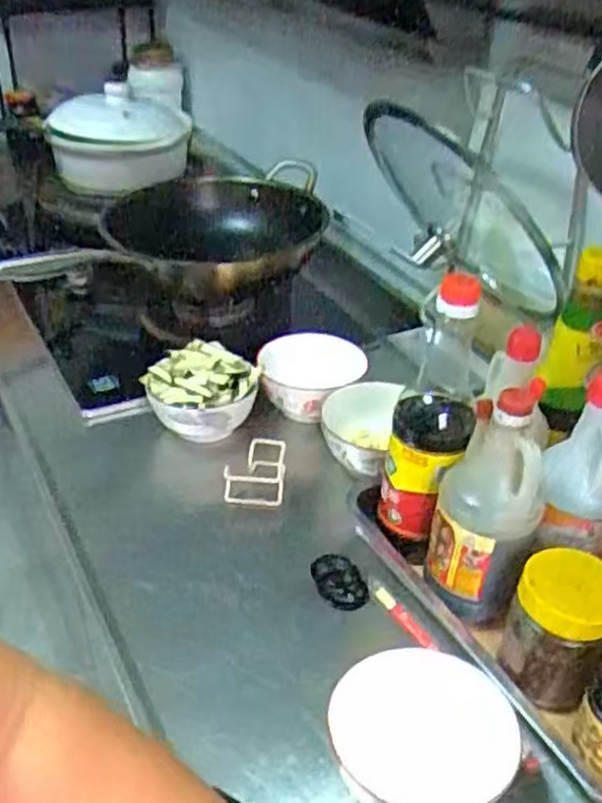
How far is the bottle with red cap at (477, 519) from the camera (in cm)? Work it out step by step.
Opposite edges: (518, 387), (467, 623)
Physical size ≈ 20.4 cm
Apparent size = √((518 − 467)² + (623 − 387)²) = 241 px
Focal length ≈ 790 px
Distance = focal length × physical size / apparent size = 790 × 20.4 / 241 = 66.9 cm
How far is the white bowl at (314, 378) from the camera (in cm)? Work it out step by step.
Opposite edges: (256, 364), (368, 364)
Physical size ≈ 14.0 cm
Apparent size = 368 − 256 = 112 px
Distance = focal length × physical size / apparent size = 790 × 14.0 / 112 = 98.8 cm
